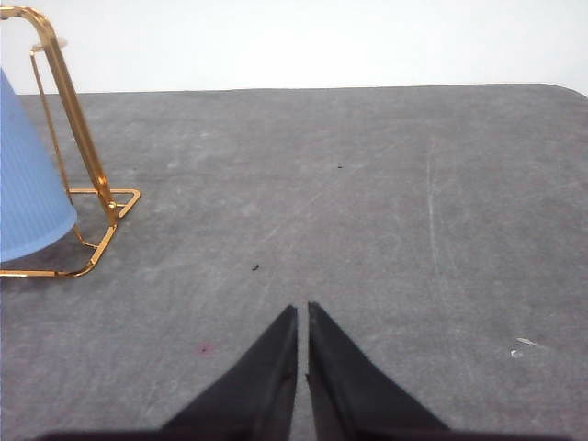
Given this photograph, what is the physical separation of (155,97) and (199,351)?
52.3cm

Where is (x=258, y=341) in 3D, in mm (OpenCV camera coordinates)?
(-10, 29, 99)

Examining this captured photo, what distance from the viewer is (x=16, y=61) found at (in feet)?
2.220

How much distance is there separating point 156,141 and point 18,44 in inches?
14.13

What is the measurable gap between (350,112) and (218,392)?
1.791ft

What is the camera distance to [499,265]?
0.306 m

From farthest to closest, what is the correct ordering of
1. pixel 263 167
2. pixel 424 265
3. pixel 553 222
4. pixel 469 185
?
pixel 263 167 → pixel 469 185 → pixel 553 222 → pixel 424 265

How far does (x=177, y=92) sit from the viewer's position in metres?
0.683

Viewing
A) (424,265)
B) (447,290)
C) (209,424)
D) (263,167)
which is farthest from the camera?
(263,167)

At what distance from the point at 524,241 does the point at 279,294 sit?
19.8 cm

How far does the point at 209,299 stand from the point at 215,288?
0.012 meters

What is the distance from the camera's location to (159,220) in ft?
1.211

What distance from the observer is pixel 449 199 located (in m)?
0.385

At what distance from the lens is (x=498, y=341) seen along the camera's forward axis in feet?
0.822

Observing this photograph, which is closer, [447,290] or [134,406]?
[134,406]

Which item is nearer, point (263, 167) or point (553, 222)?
point (553, 222)

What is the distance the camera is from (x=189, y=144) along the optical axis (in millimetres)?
507

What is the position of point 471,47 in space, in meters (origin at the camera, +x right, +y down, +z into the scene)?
(0.254, -0.258, 0.626)

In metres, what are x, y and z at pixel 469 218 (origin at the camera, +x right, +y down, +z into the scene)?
(0.144, -0.001, 0.359)

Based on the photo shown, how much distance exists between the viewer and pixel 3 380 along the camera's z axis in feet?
0.773

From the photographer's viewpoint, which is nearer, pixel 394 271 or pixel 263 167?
pixel 394 271

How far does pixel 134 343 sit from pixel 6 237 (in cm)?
10.2

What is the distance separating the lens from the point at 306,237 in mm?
343
